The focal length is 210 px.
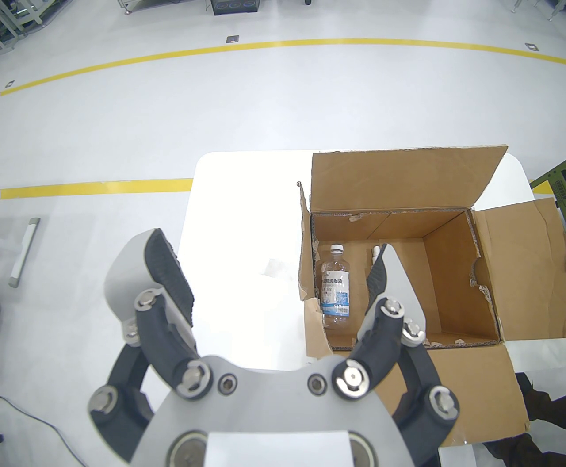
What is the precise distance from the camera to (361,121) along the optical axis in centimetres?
142.3

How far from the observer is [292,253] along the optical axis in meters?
0.541

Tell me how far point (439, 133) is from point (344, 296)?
1.551 metres

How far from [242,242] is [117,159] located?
1.523 m

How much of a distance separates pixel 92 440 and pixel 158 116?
2.077 m

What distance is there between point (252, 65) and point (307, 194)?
1727 millimetres

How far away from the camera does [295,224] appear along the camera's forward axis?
56.6 cm

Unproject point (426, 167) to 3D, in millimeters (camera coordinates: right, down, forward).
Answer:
(237, -107, 322)

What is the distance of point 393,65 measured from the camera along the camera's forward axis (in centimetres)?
158.3

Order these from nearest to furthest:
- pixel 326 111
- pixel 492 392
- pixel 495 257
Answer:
pixel 492 392
pixel 495 257
pixel 326 111

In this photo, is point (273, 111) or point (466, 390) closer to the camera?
point (466, 390)

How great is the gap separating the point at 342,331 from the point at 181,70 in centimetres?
229.6

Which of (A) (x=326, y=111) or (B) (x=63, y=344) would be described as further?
(A) (x=326, y=111)

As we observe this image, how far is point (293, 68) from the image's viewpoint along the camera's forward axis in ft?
5.394

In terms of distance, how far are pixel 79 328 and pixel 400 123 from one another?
236.6 centimetres

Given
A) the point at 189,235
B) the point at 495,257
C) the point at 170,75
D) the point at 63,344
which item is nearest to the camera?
the point at 495,257

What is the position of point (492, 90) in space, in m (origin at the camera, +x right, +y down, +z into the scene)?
(1.671, -1.121, 1.445)

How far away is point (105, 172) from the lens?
1.458 meters

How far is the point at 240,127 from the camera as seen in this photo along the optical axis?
1487mm

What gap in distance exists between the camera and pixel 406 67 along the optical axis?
1.565m

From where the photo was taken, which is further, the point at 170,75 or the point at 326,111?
the point at 170,75

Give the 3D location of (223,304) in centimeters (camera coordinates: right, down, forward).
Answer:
(-12.6, 16.7, 51.0)

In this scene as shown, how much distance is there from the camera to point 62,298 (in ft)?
3.886
